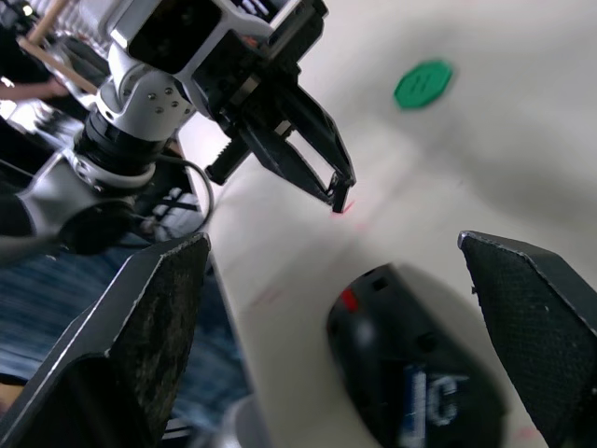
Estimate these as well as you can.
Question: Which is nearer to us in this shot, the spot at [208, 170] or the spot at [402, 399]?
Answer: The spot at [402, 399].

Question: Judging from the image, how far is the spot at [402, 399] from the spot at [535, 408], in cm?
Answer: ~9.8 cm.

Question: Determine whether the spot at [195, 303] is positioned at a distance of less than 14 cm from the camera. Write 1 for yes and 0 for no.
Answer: 1

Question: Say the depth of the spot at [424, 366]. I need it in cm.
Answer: ~15.7 cm.

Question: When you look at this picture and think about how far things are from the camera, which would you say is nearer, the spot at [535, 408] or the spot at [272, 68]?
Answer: The spot at [535, 408].

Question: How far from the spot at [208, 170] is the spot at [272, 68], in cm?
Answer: ~6.8 cm.

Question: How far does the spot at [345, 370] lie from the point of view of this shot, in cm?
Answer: ~19.2 cm.

